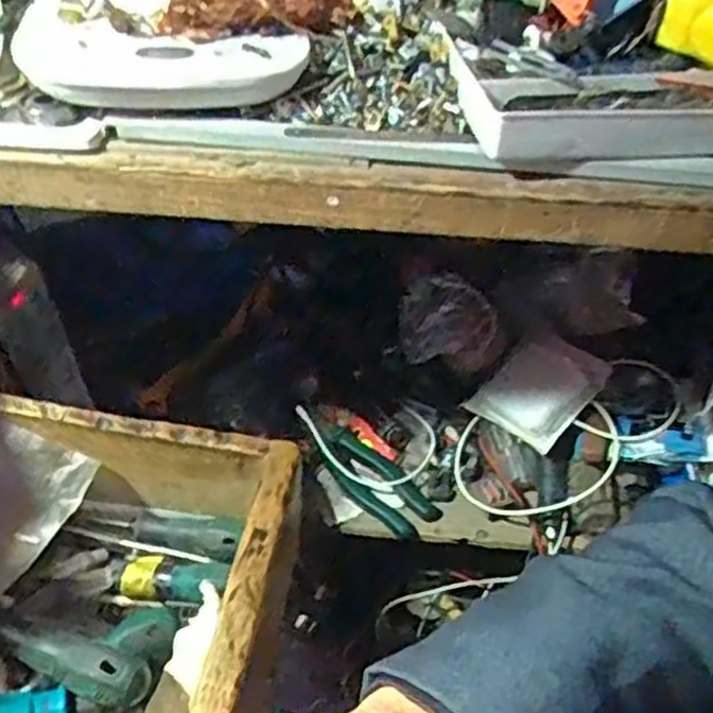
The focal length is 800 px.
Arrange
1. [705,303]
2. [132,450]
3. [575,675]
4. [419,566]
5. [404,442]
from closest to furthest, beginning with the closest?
[575,675], [132,450], [705,303], [404,442], [419,566]

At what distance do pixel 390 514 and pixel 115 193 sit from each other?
405mm

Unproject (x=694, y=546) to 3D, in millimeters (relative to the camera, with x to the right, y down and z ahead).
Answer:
(150, 85, 349)

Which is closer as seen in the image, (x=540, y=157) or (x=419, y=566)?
(x=540, y=157)

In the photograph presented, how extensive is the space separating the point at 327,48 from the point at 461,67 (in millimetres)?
83

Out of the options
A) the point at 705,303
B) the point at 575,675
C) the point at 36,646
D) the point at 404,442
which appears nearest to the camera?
the point at 575,675

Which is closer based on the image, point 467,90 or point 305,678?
point 467,90

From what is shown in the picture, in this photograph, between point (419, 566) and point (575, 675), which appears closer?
point (575, 675)

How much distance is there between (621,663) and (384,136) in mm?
306

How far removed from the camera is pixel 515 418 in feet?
2.423

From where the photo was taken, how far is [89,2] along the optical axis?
49.8 cm

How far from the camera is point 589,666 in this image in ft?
0.972

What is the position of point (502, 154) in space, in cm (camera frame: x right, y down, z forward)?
(7.9, -10.8, 43.9)

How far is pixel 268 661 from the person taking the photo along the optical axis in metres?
0.964

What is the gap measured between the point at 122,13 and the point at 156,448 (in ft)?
0.855

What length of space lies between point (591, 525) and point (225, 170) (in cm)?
46.6

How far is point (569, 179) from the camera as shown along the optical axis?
456 mm

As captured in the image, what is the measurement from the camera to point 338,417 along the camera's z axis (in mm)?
824

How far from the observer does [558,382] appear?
2.423 feet

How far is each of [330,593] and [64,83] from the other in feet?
2.245

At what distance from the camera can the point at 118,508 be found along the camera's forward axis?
511 mm

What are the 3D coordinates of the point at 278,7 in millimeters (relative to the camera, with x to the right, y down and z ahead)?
(-45, -203, 486)

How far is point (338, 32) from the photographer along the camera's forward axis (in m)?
0.502
